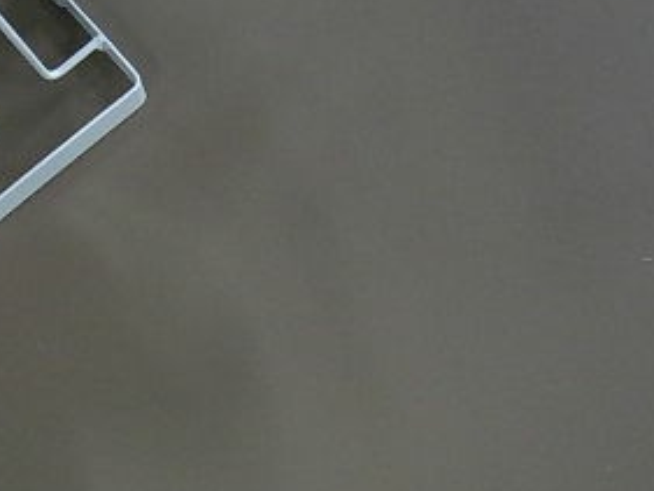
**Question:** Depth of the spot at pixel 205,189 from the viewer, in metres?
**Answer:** 0.426

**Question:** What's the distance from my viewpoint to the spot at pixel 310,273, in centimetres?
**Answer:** 41.6

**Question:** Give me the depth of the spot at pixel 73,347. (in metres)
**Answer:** 0.407

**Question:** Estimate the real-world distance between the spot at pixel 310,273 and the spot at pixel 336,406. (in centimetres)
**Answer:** 5.2

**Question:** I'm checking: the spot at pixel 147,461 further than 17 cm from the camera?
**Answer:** Yes

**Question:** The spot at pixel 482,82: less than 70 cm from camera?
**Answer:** Yes

